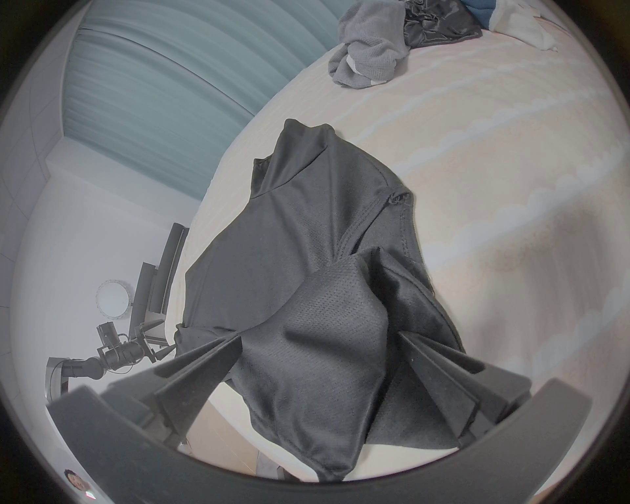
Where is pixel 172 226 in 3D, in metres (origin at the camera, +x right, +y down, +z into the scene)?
(-1.919, -0.335, 1.865)

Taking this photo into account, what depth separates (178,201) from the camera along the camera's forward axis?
195.5 cm

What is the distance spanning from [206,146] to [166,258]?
1401 millimetres

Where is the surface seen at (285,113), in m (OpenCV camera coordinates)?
(-0.084, -0.400, 0.406)

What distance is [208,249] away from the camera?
1.283ft

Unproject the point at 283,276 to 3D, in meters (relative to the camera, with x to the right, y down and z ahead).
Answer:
(-0.030, 0.024, 0.166)

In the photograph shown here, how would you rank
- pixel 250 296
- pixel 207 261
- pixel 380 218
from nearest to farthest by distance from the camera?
pixel 380 218
pixel 250 296
pixel 207 261

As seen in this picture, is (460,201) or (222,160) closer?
(460,201)

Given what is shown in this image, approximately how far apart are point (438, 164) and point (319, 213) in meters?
0.109

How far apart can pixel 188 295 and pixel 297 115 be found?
1.831 feet

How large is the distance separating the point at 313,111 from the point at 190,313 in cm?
54.0

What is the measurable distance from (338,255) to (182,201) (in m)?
2.761

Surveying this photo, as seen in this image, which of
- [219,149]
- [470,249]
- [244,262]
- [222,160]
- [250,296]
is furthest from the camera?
[219,149]

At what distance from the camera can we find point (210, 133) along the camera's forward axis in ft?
4.262

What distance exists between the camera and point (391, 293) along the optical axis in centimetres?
9.1

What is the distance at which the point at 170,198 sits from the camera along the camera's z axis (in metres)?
1.857

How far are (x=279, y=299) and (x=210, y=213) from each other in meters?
0.584

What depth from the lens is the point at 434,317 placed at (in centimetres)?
7.3

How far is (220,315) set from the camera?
242mm

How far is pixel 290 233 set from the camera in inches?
7.16

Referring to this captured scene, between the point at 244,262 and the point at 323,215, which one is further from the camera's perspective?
the point at 244,262

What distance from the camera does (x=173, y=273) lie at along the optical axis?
171.0cm

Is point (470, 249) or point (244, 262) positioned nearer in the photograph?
point (470, 249)
